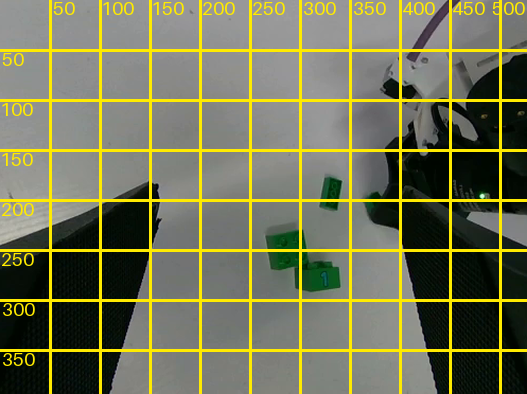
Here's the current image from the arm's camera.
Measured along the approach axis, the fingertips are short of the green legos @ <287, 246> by 8.7 centimeters.
